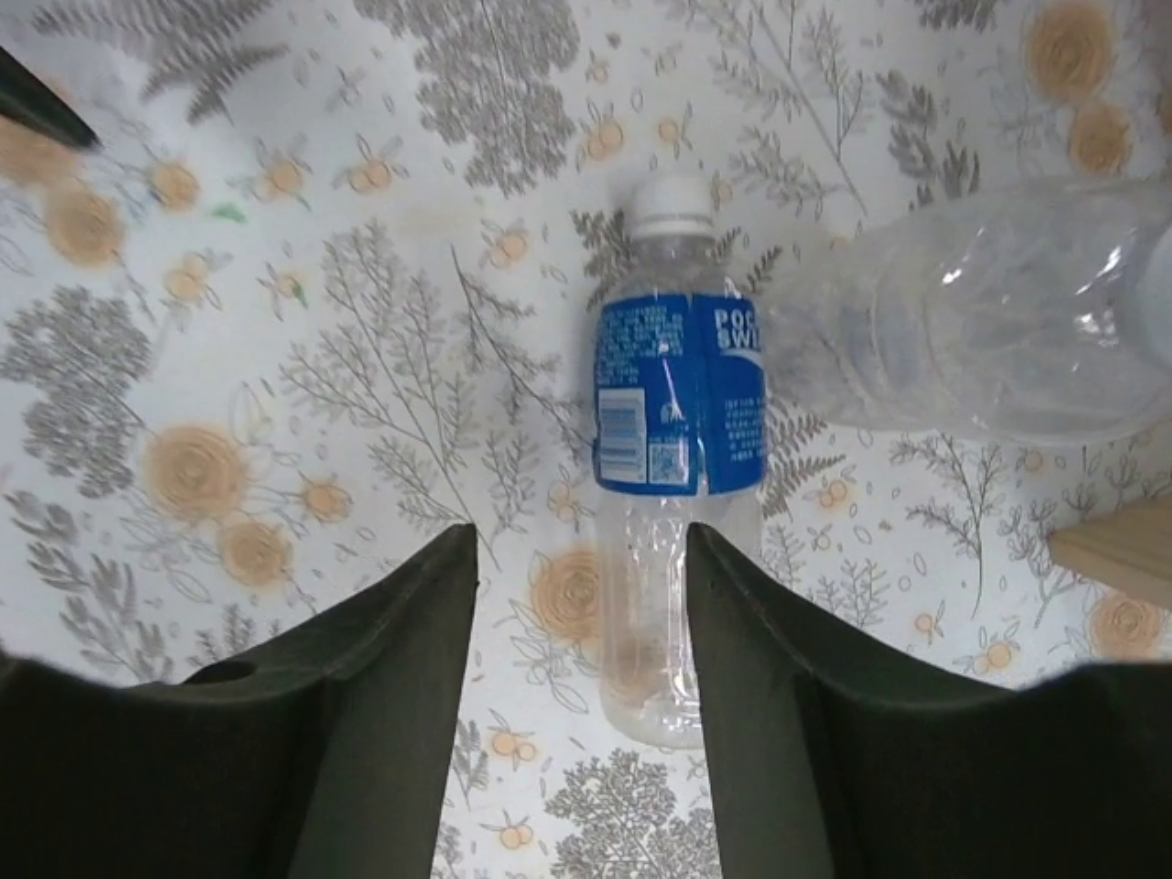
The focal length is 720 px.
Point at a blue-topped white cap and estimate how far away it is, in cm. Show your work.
Position in the image: (672, 202)
Edges: (630, 206), (713, 206)
Size in pixels = 713 - 630 = 83 px
Actual size ≈ 3.3 cm
Distance = focal length * actual size / size in pixels = 720 * 3.3 / 83 = 28.6 cm
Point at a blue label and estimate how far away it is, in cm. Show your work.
Position in the image: (678, 361)
Edges: (679, 293), (679, 495)
Size in pixels = 495 - 293 = 202 px
Actual size ≈ 6.9 cm
Distance = focal length * actual size / size in pixels = 720 * 6.9 / 202 = 24.6 cm
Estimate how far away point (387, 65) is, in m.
0.28
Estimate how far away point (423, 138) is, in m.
0.29
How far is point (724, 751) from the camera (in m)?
0.11
